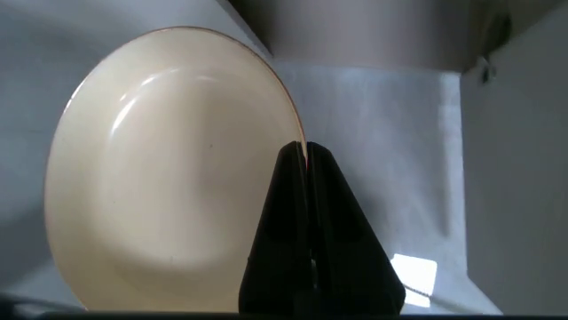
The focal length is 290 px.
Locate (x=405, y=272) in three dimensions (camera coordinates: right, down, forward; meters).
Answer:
(0.297, 0.275, 0.705)

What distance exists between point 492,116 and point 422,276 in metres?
0.43

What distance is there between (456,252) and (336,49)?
54.2cm

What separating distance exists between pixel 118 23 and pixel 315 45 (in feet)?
1.23

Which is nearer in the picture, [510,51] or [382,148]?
[510,51]

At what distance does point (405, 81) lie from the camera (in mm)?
703

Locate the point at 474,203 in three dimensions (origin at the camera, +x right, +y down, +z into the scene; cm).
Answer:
(34.9, 8.0, 52.6)

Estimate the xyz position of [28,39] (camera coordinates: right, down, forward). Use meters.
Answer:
(-0.491, -0.231, 0.555)

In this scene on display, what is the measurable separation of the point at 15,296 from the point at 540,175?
0.95m

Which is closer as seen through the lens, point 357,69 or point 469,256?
point 469,256

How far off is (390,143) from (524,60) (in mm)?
362

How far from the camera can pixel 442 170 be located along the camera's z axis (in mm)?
681

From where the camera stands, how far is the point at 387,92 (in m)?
0.71

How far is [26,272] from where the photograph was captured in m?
0.63

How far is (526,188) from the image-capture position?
364 millimetres

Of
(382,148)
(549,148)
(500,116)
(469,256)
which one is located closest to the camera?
(549,148)

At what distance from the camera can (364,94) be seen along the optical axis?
0.73m

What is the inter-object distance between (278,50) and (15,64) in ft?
1.66

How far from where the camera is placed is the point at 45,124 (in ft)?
2.00

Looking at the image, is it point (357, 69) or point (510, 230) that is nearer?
point (510, 230)

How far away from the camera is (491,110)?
44.9 cm

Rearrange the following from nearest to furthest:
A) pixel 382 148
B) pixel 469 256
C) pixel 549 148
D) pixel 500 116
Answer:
1. pixel 549 148
2. pixel 500 116
3. pixel 469 256
4. pixel 382 148

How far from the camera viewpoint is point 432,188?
68.7 centimetres
